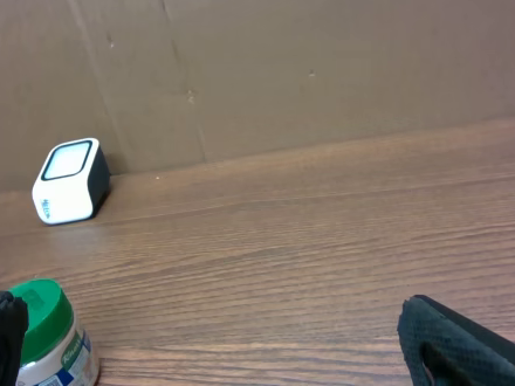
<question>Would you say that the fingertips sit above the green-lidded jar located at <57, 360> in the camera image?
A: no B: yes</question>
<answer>B</answer>
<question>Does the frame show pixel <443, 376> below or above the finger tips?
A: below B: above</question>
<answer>A</answer>
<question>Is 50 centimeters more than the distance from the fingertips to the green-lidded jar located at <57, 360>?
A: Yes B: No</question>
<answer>A</answer>
